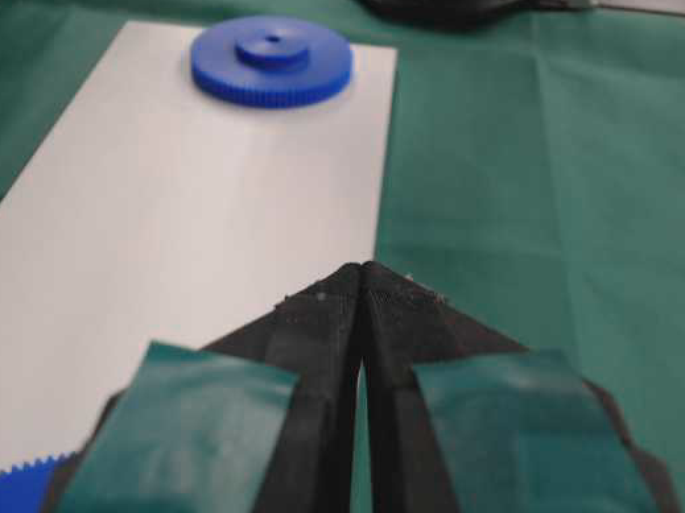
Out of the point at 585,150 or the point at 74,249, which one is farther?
the point at 585,150

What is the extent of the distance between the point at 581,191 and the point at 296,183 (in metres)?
0.187

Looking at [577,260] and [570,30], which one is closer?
[577,260]

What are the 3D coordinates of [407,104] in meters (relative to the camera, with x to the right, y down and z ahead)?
(0.048, -0.113, 0.624)

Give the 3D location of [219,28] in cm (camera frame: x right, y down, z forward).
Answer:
(-9.6, -17.9, 65.8)

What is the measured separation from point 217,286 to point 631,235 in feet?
0.845

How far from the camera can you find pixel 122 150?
1.792 ft

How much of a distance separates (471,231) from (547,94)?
0.203 metres

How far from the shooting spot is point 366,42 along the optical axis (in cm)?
70.2

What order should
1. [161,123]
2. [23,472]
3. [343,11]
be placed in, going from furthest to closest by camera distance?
1. [343,11]
2. [161,123]
3. [23,472]

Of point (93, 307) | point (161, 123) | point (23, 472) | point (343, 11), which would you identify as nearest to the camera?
point (23, 472)

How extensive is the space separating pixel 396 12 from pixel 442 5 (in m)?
0.041

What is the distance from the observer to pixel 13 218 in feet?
1.588

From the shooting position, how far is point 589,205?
54.1 cm

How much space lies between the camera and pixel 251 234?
487 millimetres

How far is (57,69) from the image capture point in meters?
0.633

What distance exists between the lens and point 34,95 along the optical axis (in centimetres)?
60.0

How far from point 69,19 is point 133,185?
0.260m

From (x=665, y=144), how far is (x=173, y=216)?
35.9cm

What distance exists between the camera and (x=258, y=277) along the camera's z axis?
45.8 centimetres

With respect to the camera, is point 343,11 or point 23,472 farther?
point 343,11

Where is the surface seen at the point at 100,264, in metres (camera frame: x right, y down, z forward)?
(-0.132, 0.004, 0.458)

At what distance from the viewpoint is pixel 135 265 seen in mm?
458
